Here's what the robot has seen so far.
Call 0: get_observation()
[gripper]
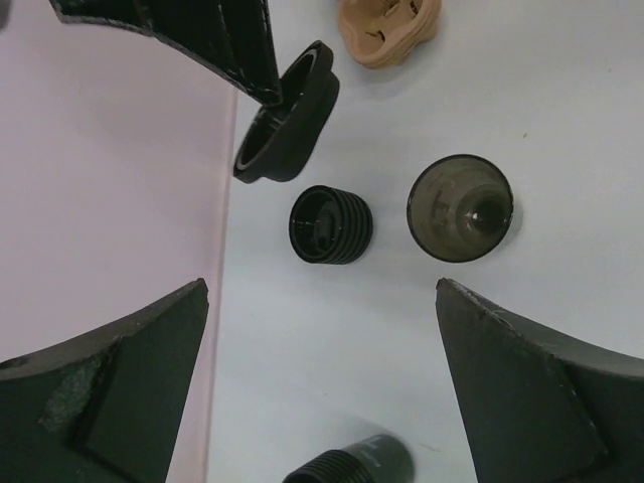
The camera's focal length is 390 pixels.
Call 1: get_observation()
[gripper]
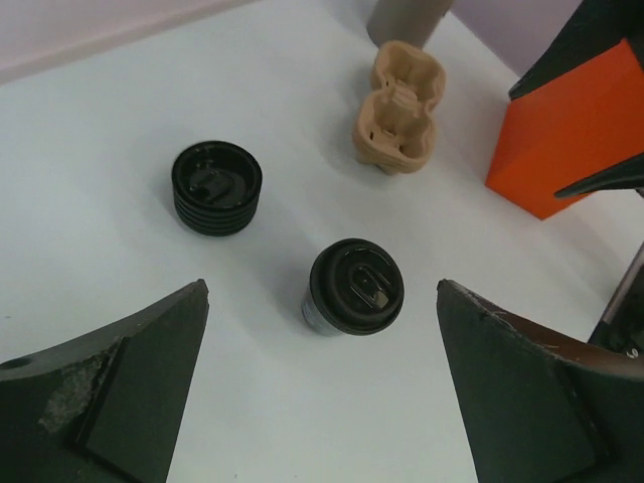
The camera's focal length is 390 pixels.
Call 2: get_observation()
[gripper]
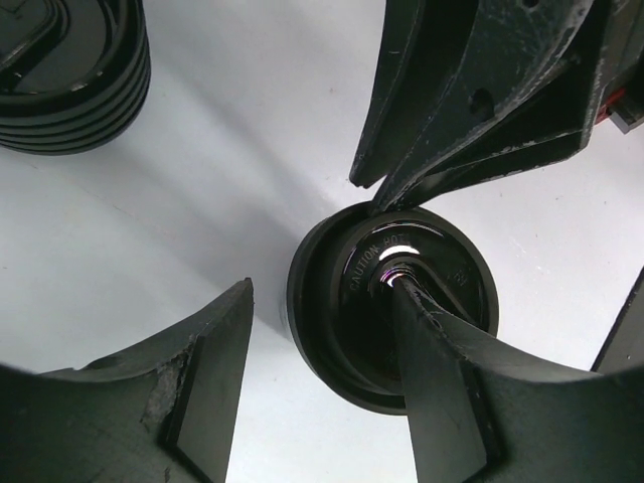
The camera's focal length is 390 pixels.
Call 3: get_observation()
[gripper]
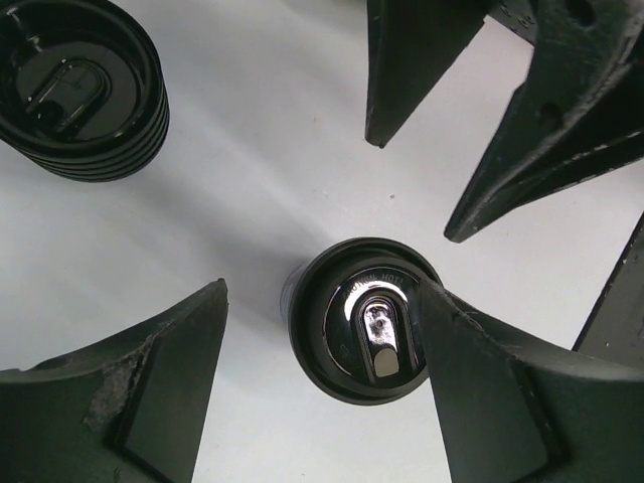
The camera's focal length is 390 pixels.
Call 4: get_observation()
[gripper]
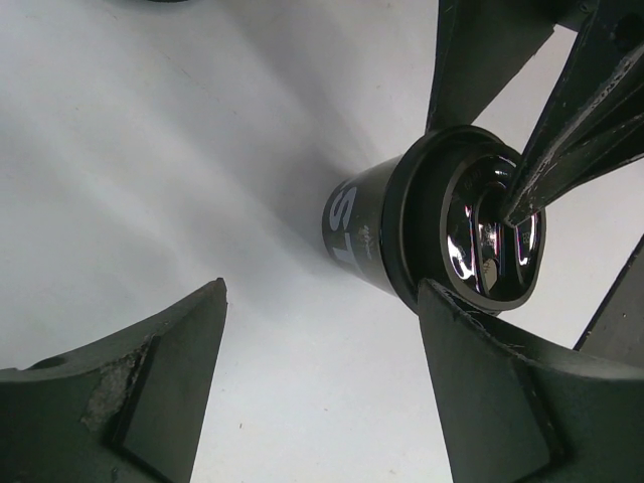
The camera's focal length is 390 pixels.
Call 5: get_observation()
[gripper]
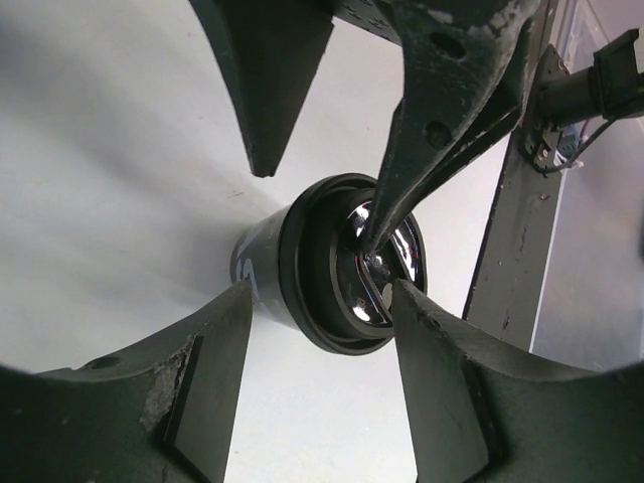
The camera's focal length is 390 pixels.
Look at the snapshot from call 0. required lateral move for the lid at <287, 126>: Left.
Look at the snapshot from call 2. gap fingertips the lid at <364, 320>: 20 mm.
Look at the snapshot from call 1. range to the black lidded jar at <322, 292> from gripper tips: 189 mm.
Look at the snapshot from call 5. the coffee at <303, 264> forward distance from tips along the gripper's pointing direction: 25 mm.
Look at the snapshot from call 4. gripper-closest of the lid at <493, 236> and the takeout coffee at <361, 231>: The takeout coffee.
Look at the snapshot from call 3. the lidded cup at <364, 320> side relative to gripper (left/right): Right.
